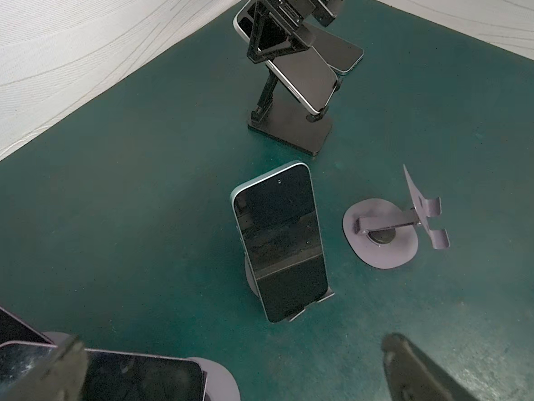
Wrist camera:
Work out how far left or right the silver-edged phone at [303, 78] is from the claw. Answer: right: 0.091 m
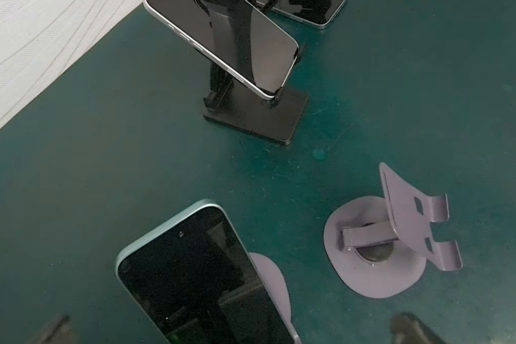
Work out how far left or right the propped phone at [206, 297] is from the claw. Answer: left: 0.014 m
